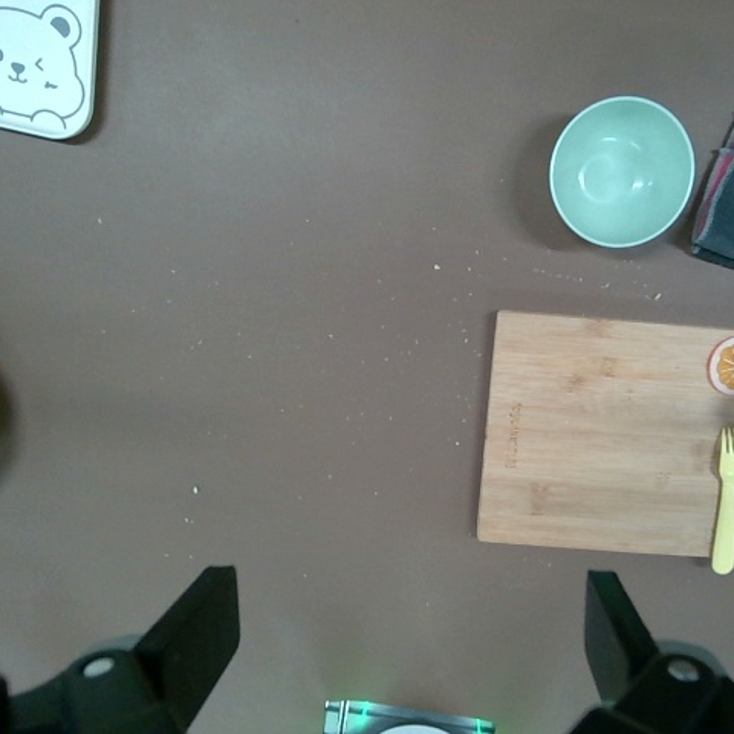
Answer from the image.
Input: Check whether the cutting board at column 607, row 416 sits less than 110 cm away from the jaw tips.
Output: yep
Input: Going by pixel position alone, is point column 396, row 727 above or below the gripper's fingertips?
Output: below
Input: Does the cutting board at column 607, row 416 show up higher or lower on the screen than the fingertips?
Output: higher
